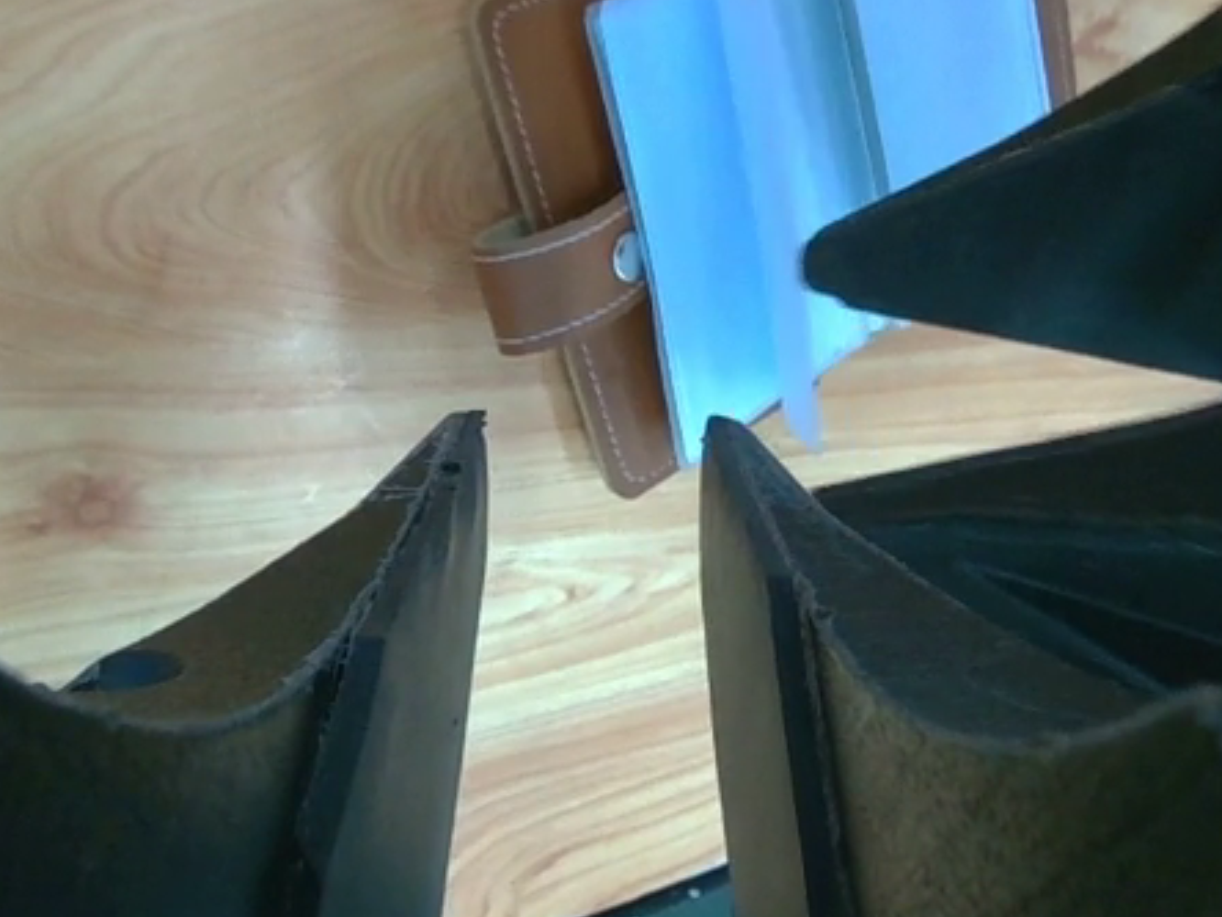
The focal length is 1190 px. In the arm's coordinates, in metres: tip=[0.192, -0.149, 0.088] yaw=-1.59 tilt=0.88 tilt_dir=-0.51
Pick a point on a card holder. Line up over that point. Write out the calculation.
Card holder: at (560, 260)
Spot straight below the gripper: (366, 333)
Gap right in the picture ≈ 0.030 m
Gap up in the picture ≈ 0.015 m
Picture right, in the arm's axes = (cos(yaw), sin(yaw)) = (cos(-1.59), sin(-1.59)) = (-0.019, -1.000)
Picture up, in the arm's axes = (-sin(yaw), cos(yaw)) = (1.000, -0.019)
Move = gap right × picture right + gap up × picture up = 0.030 × (-0.019, -1.000) + 0.015 × (1.000, -0.019) = (0.014, -0.030) m
New position = tip + move = (0.192, -0.149) + (0.014, -0.030) = (0.206, -0.179) m
Distance to move = √(0.014² + (-0.030)²) = 0.033 m
Lined up to begin with (within 0.02 m)? 0.033 ≥ 0.02, so no
